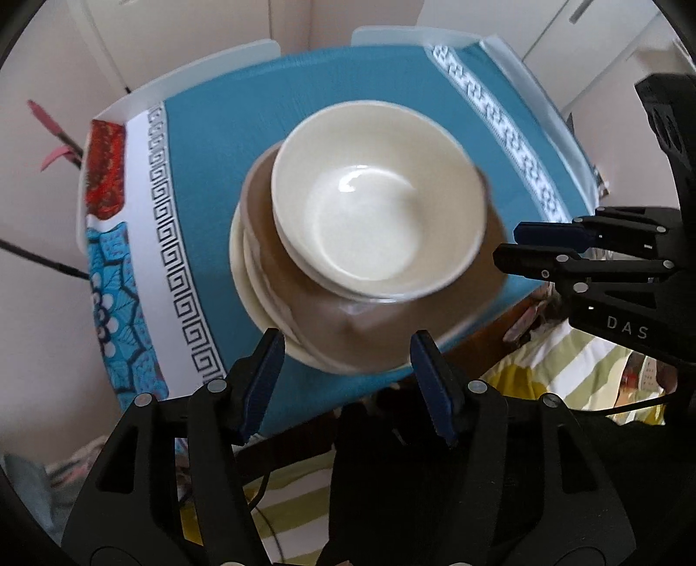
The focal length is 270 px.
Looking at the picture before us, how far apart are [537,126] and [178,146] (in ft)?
1.791

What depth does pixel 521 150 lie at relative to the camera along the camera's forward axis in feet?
1.005

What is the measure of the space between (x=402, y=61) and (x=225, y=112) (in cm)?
28.9

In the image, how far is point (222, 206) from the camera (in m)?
0.235

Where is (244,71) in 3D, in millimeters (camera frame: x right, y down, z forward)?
(-147, -304, 276)

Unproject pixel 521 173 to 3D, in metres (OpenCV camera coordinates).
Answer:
(0.247, -0.155, 0.298)

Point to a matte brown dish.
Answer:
(370, 330)

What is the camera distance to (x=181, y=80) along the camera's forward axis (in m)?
0.239

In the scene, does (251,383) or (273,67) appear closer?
(251,383)

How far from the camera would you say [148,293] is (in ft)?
0.683

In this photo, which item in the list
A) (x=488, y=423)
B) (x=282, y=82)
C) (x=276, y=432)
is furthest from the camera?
(x=282, y=82)

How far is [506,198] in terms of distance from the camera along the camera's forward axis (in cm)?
28.7

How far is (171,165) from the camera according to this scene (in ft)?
0.775

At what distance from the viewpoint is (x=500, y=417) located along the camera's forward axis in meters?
0.061

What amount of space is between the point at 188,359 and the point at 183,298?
0.184ft

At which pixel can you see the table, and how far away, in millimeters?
[500, 87], 338 millimeters

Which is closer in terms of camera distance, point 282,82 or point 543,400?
point 543,400

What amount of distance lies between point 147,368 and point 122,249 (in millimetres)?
129

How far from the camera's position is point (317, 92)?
0.281m
